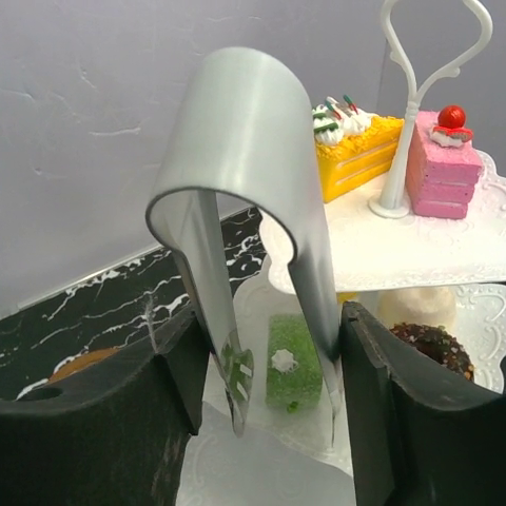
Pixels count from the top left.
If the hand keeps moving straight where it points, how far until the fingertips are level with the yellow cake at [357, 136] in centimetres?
12.1 cm
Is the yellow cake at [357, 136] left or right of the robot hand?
right
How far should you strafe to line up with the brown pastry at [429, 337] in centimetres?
9.4 cm right
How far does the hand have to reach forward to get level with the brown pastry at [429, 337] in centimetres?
6.8 cm
